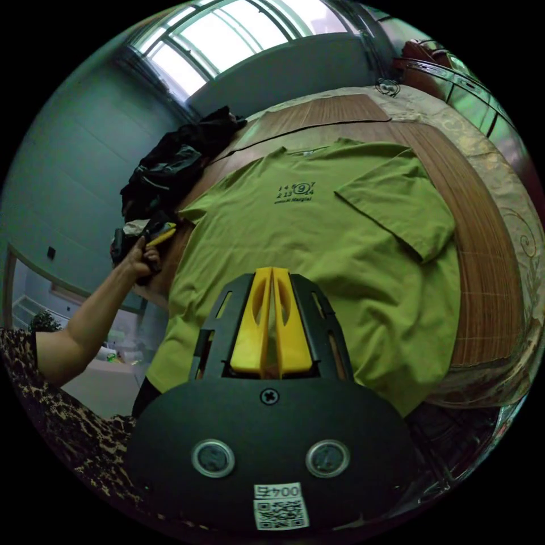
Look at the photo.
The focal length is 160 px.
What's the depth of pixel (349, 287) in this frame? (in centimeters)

20.9 centimeters

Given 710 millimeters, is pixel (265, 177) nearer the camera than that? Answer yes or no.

yes

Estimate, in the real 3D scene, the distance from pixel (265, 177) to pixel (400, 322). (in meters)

0.475 meters

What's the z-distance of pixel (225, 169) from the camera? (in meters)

0.589 meters

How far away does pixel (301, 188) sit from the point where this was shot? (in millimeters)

332 millimeters

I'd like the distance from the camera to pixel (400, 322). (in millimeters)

162 millimeters

